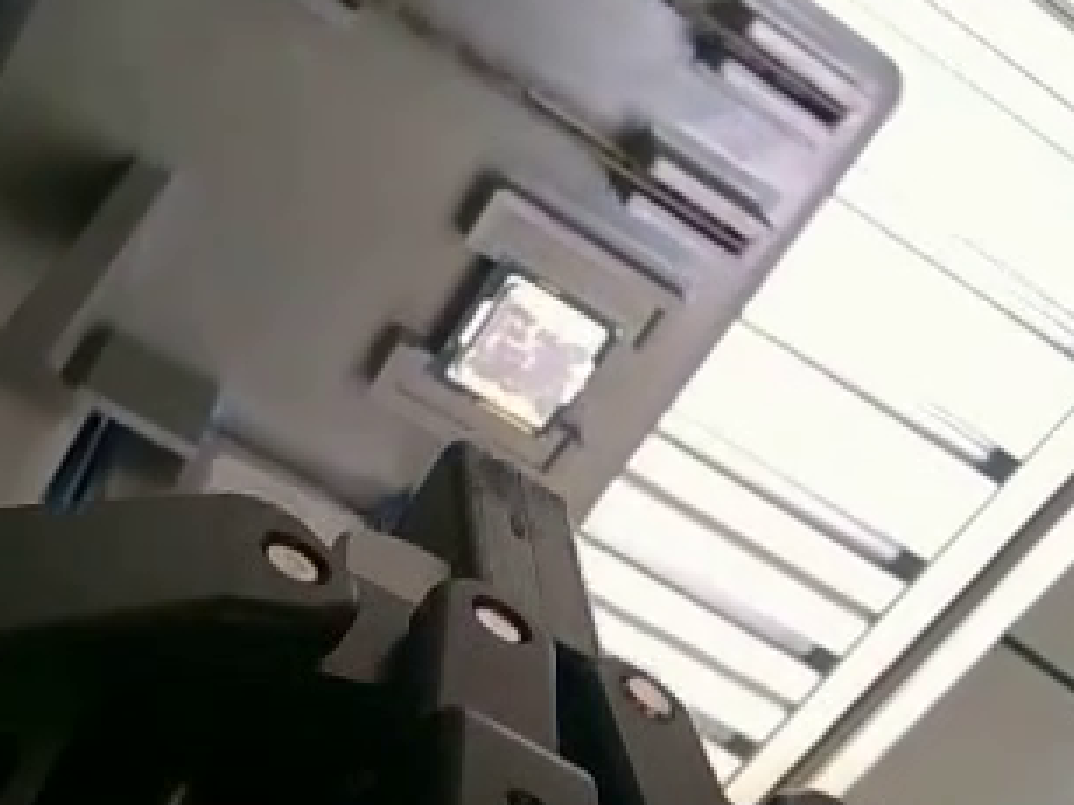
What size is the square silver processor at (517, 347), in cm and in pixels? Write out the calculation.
Actual size ≈ 3.4 cm
Endpoints: (470, 319), (584, 387)
Apparent size = √((584 − 470)² + (387 − 319)²) = 133 px
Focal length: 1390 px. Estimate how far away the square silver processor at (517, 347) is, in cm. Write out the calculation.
Depth = focal length × actual size / apparent size = 1390 × 3.4 / 133 = 35.5 cm
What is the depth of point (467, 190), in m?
0.342
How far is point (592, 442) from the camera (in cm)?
37.6
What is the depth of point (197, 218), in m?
0.347
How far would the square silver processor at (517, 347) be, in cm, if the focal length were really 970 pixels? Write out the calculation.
Depth = focal length × actual size / apparent size = 970 × 3.4 / 133 = 24.8 cm
